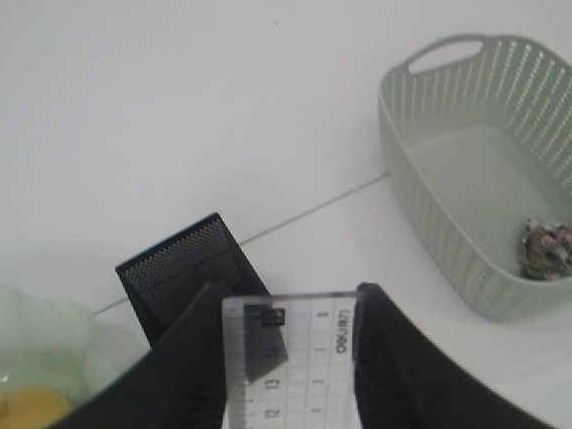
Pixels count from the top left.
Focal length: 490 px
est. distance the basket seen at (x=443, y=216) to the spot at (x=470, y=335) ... 104 millimeters.
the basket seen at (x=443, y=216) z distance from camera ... 323 millimeters.
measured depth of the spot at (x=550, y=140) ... 419 millimeters.
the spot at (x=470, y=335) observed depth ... 369 millimeters.
